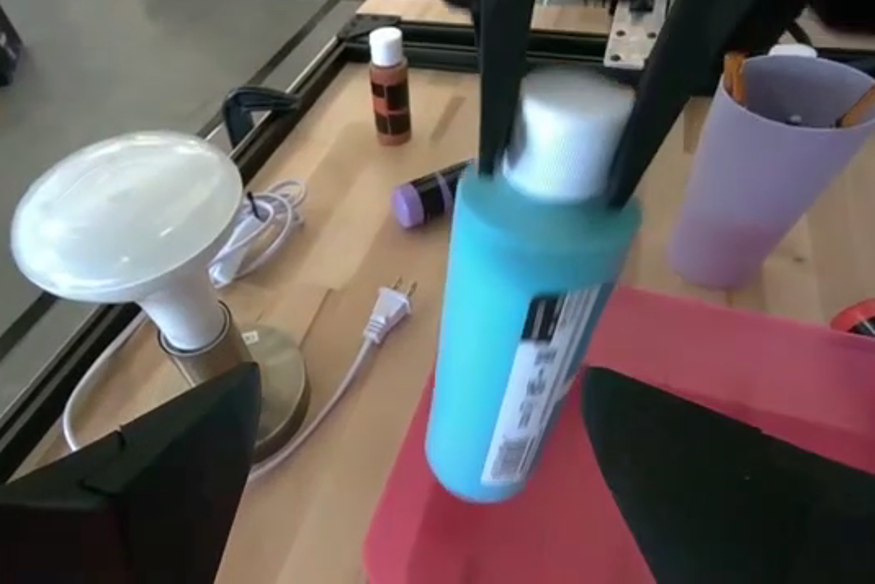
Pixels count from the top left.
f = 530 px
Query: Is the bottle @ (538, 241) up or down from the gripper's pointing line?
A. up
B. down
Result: A.
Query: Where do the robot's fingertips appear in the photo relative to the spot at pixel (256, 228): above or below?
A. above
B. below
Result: B.
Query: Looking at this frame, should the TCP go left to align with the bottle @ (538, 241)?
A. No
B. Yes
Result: A.
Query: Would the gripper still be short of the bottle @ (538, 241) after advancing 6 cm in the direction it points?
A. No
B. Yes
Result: A.
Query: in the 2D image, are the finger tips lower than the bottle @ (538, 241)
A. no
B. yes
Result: B.
